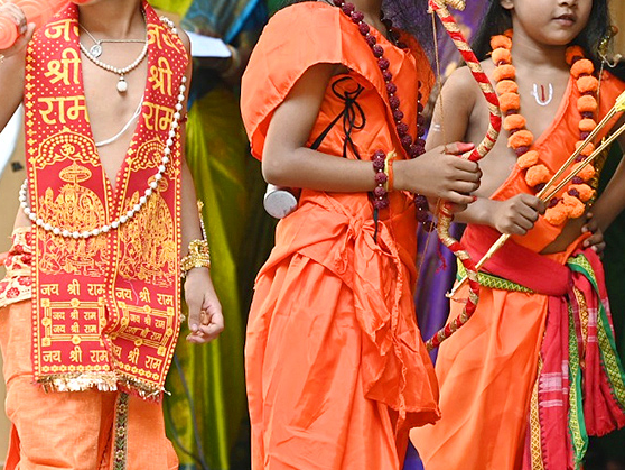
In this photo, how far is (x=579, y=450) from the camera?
25.2ft

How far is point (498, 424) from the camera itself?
302 inches

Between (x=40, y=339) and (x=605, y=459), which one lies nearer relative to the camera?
(x=40, y=339)

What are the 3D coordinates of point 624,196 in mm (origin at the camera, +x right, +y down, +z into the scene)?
(673, -82, 8246)

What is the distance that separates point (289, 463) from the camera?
6.87m

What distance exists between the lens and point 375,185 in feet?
22.7

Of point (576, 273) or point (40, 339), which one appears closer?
point (40, 339)

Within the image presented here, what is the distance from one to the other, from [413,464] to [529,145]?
16.3 feet

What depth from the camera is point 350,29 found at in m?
7.04

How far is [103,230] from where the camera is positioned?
650 centimetres

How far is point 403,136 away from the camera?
7.20m

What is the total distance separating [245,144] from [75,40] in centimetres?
543

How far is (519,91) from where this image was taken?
25.8ft

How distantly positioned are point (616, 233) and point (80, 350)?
10.7m

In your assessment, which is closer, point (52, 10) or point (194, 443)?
point (52, 10)

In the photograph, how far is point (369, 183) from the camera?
6914 millimetres

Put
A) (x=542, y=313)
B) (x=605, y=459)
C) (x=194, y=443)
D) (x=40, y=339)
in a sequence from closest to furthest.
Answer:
(x=40, y=339) → (x=542, y=313) → (x=194, y=443) → (x=605, y=459)

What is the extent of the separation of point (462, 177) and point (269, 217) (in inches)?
214

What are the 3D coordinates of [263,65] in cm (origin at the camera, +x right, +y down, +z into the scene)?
(-9, -31, 706)

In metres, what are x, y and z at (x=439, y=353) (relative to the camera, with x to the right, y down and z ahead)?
(0.26, 0.25, 7.97)

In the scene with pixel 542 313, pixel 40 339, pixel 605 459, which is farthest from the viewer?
pixel 605 459

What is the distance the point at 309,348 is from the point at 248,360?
0.35 m

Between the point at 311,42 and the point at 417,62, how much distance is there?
48 cm
